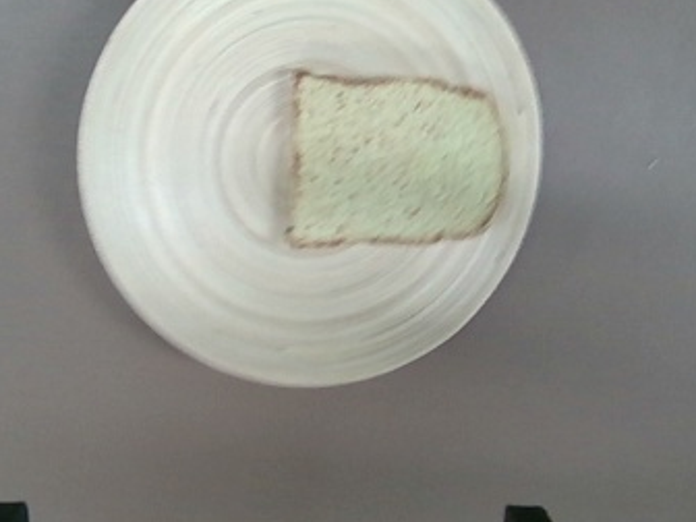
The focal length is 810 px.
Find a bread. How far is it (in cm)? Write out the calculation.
Position in the image: (400, 162)
Edge pixels: (292, 158), (505, 170)
Span in the image = √((505 - 292)² + (170 - 158)²) = 213 px
Actual span ≈ 14.3 cm
Depth = focal length × actual span / span in the image = 810 × 14.3 / 213 = 54.4 cm
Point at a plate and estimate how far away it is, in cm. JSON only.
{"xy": [183, 146], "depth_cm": 52.7}
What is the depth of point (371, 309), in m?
0.567
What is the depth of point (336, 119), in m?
0.528
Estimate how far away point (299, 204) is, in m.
0.538
